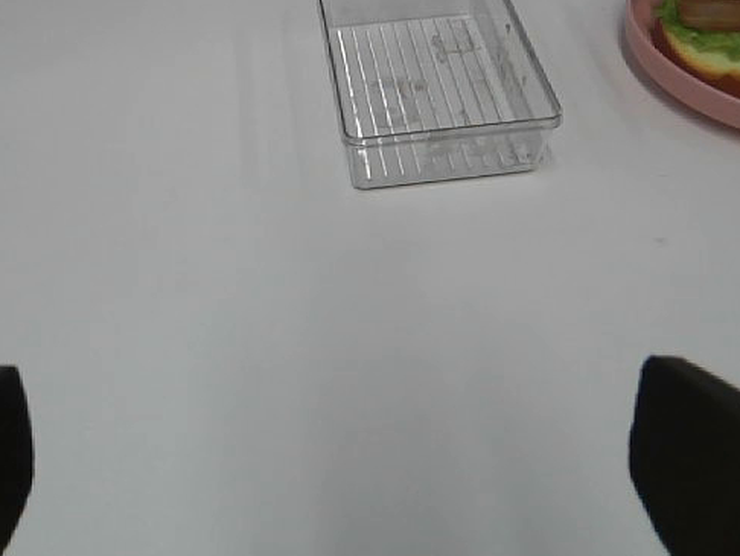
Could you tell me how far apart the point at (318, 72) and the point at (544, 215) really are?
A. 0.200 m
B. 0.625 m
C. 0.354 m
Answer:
A
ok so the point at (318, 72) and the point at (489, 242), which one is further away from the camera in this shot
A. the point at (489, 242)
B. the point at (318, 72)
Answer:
B
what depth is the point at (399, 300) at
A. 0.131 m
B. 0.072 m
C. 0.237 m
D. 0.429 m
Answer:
D
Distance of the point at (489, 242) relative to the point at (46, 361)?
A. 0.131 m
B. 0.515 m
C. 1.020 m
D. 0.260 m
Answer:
D
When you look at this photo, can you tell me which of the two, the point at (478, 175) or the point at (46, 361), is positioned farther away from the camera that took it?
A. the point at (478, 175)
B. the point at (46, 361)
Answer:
A
